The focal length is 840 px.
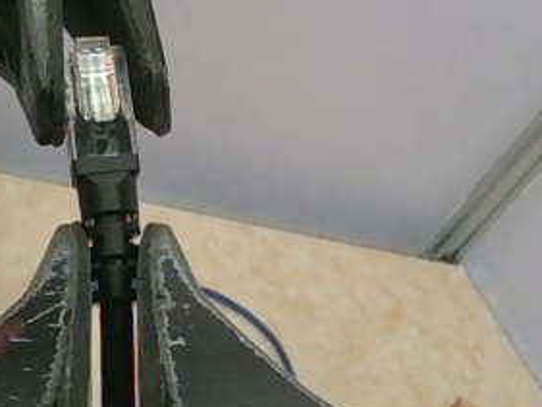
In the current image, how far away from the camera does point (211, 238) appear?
0.826m

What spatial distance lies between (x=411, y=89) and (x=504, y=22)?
0.369 ft

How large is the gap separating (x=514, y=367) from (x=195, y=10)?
511 millimetres

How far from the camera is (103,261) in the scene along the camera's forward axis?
0.130 metres

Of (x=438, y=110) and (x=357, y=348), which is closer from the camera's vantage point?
(x=357, y=348)

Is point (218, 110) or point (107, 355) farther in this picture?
point (218, 110)

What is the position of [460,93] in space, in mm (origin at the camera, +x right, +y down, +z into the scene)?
(198, -120, 926)

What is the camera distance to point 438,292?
0.975 metres

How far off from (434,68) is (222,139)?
9.14 inches

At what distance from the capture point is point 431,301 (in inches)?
37.44

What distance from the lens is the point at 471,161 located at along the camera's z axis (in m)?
1.011

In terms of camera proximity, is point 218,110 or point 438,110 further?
point 438,110

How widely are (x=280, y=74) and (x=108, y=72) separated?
69.6 centimetres

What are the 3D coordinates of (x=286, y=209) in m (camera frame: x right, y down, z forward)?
(0.014, 0.005, 0.969)

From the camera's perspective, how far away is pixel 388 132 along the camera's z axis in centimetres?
93.4

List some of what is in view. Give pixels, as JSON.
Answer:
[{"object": "clear plug", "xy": [97, 78]}]

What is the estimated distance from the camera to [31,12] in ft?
0.465

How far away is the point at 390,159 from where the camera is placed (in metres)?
0.967
